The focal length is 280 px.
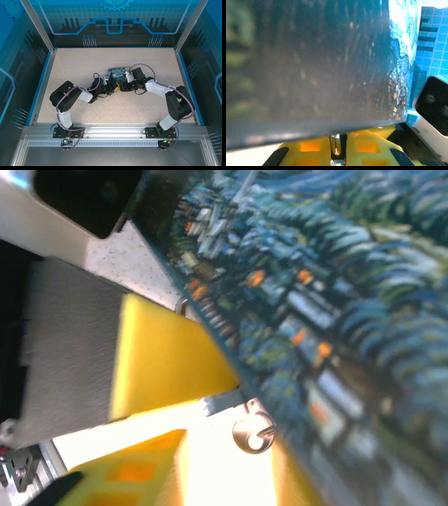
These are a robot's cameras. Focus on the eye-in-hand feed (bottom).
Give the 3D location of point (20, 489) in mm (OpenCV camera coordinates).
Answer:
(-272, 199, 362)

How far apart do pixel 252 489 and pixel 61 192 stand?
0.181 meters

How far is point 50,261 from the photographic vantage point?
8.4 cm

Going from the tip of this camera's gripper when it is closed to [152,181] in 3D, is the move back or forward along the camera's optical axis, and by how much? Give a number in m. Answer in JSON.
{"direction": "forward", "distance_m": 0.019}

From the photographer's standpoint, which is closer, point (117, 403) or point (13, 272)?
point (117, 403)

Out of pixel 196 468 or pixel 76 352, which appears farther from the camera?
pixel 196 468

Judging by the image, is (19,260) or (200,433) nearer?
(19,260)

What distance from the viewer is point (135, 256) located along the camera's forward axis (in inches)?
10.02

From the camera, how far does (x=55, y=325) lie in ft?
0.264

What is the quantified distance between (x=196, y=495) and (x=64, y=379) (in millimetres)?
156

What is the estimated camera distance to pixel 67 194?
0.106 meters

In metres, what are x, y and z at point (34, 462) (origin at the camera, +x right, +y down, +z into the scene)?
(-0.244, 0.155, 0.347)

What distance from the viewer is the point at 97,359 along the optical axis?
0.074 m

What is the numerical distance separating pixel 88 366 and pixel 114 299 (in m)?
0.020

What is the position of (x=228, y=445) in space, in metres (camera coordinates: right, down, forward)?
(0.002, 0.069, 0.181)

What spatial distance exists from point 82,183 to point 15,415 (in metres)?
0.090

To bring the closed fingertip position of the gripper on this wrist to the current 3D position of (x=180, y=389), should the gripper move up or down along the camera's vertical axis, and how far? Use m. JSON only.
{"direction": "up", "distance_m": 0.021}

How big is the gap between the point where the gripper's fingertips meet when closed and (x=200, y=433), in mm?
110

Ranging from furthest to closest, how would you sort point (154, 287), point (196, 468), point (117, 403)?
point (154, 287), point (196, 468), point (117, 403)

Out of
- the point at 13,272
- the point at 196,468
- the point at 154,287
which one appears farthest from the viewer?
the point at 154,287

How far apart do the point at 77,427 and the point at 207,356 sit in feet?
0.133

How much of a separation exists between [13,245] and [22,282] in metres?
0.013

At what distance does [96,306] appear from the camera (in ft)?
0.251

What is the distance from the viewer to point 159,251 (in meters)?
0.091

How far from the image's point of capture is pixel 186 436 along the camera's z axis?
83mm

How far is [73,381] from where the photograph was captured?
0.076 metres

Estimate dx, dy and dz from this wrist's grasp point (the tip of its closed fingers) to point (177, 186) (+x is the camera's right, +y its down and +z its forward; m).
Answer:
(-0.018, -0.089, 0.002)
